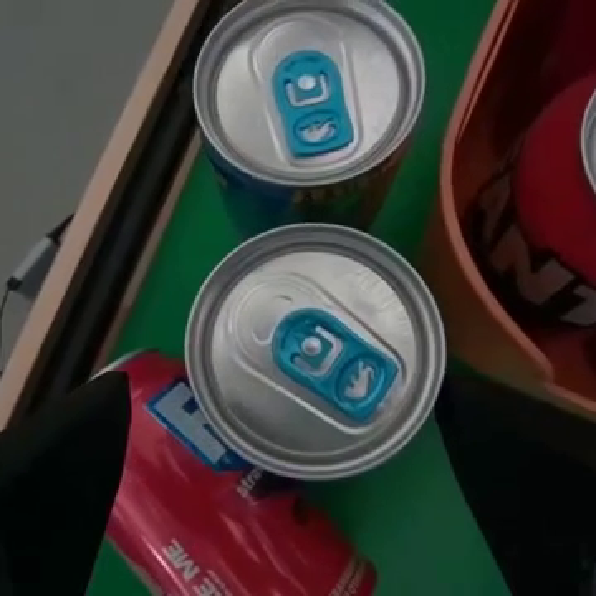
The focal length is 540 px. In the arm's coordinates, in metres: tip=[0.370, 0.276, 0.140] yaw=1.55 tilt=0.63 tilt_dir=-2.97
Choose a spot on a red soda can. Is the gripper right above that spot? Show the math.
Red soda can: at (216, 530)
Where the gripper would land: (278, 396)
Gap right in the image ≈ -0.024 m
Gap up in the image ≈ -0.035 m
Image right, in the arm's axes = (cos(yaw), sin(yaw)) = (cos(1.55), sin(1.55)) = (0.021, 1.000)
Image up, in the arm's axes = (-sin(yaw), cos(yaw)) = (-1.000, 0.021)
Move = gap right × image right + gap up × image up = -0.024 × (0.021, 1.000) + (-0.035) × (-1.000, 0.021) = (0.034, -0.025) m
Target = tip + move = (0.370, 0.276) + (0.034, -0.025) = (0.404, 0.251) m
Length of the move = √(0.034² + (-0.025)²) = 0.042 m
Lined up (within 0.02 m)? 0.042 ≥ 0.02, so no
